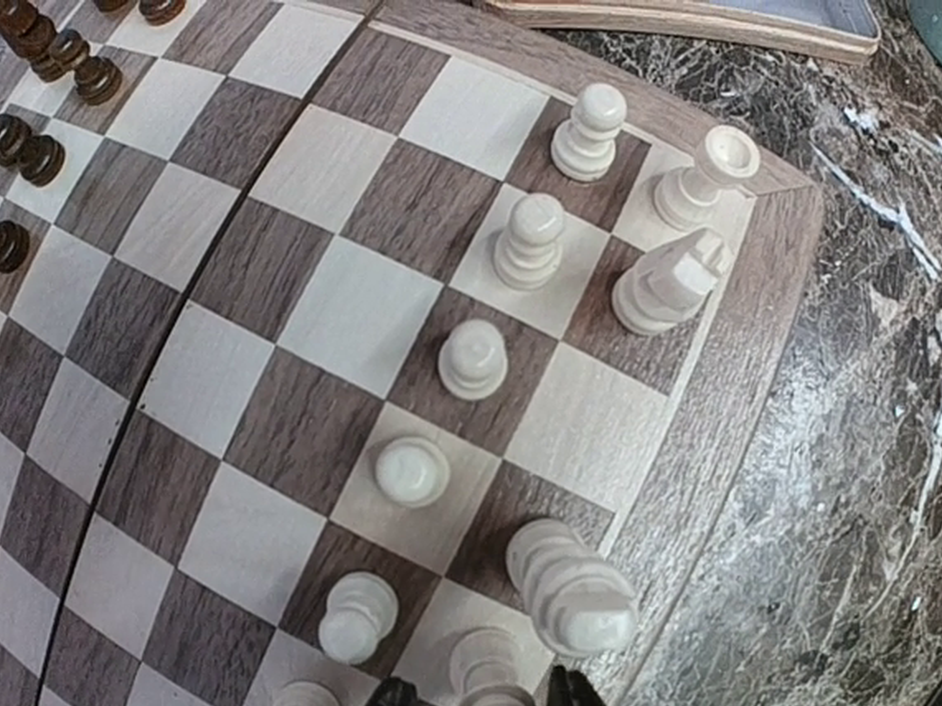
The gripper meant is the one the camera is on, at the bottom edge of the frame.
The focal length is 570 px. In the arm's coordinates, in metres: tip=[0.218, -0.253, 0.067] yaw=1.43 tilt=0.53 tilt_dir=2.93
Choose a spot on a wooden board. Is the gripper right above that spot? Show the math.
Wooden board: pixel (824, 28)
Spot straight below the gripper: (484, 697)
Error right in the image ≈ 0.137 m
Error up in the image ≈ 0.197 m
Image right, in the arm's axes = (cos(yaw), sin(yaw)) = (cos(1.43), sin(1.43)) = (0.140, 0.990)
Image up, in the arm's axes = (-sin(yaw), cos(yaw)) = (-0.990, 0.140)
Move = error right × image right + error up × image up = 0.137 × (0.140, 0.990) + 0.197 × (-0.990, 0.140) = (-0.176, 0.163) m
Goal = tip + move = (0.218, -0.253) + (-0.176, 0.163) = (0.042, -0.090) m
Length of the move = √((-0.176)² + 0.163²) = 0.240 m
Lined up (within 0.02 m)? 0.240 ≥ 0.02, so no
